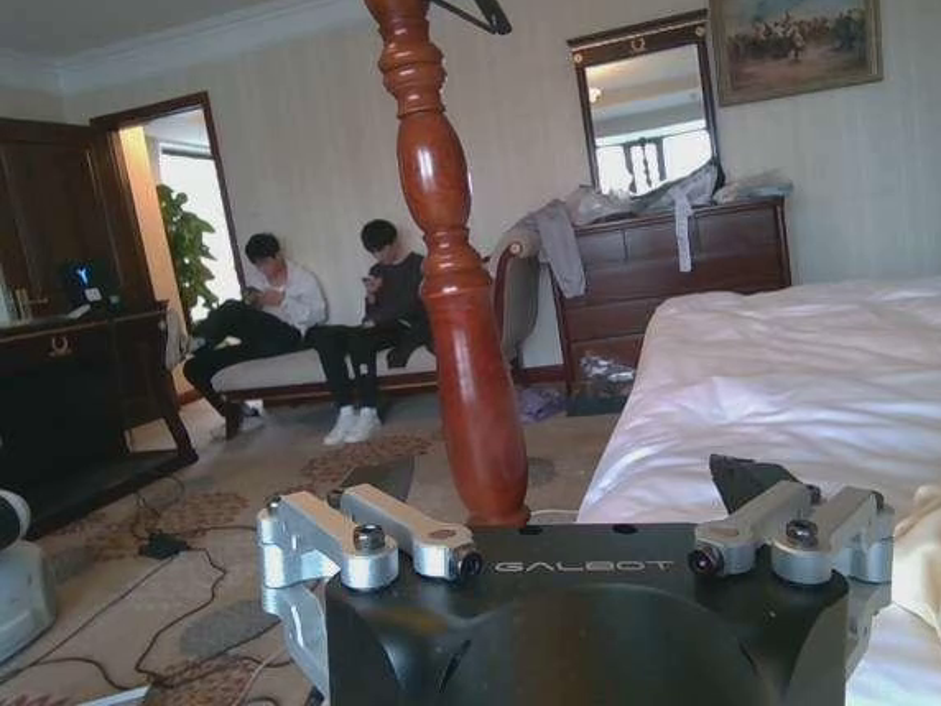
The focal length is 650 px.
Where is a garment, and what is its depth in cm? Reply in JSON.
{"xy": [265, 336], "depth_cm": 376.6}
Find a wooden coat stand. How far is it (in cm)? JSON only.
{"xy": [481, 417], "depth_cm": 76.1}
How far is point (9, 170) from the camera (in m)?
3.881
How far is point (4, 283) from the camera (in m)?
3.813
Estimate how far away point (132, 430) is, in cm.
408.8
